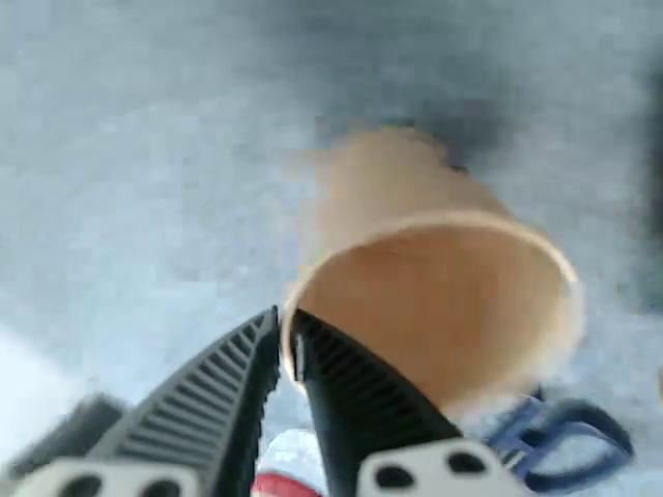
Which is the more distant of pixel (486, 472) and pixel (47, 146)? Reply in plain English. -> Comparing pixel (486, 472) with pixel (47, 146), the object at greater depth is pixel (47, 146).
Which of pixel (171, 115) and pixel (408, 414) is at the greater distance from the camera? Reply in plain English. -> Of pixel (171, 115) and pixel (408, 414), the one sitting further away is pixel (171, 115).
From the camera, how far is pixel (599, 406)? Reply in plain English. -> Pixel (599, 406) has a depth from the camera of 8.1 inches.
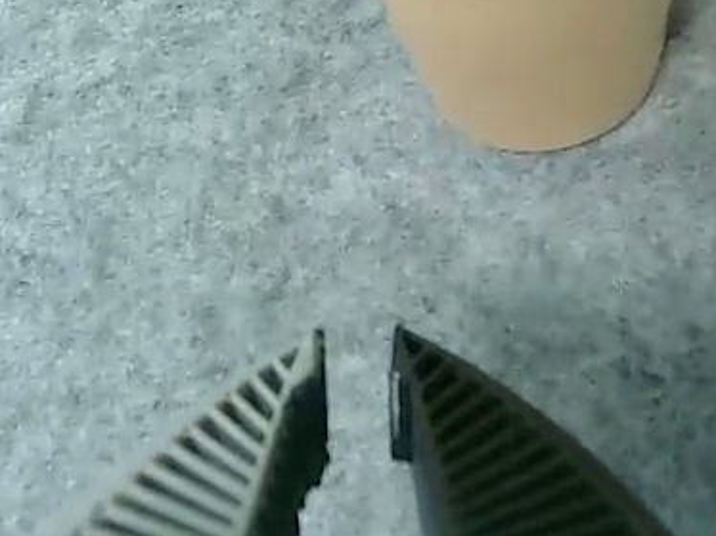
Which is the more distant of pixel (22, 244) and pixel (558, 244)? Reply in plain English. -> Comparing pixel (22, 244) with pixel (558, 244), the object at greater depth is pixel (22, 244).
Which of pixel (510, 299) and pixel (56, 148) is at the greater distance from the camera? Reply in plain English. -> Of pixel (510, 299) and pixel (56, 148), the one sitting further away is pixel (56, 148).
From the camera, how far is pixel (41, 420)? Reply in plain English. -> Pixel (41, 420) has a depth from the camera of 7.4 inches.
